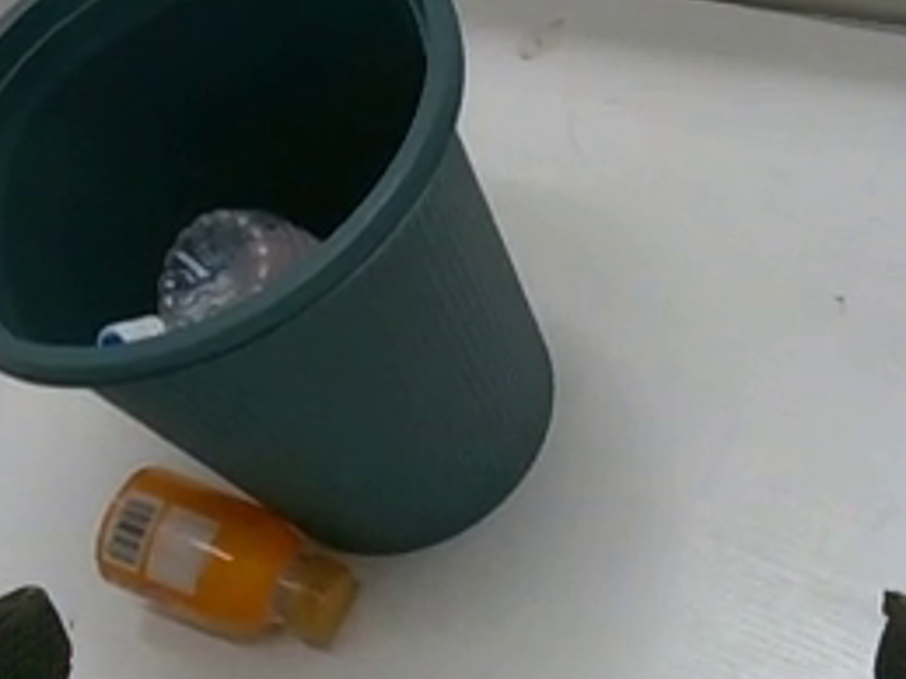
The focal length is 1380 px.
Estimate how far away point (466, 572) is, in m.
0.675
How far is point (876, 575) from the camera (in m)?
0.612
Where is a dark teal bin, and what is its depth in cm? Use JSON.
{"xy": [253, 54], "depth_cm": 62.8}
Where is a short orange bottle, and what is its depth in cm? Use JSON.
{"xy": [197, 551], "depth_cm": 64.9}
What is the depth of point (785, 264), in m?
0.700
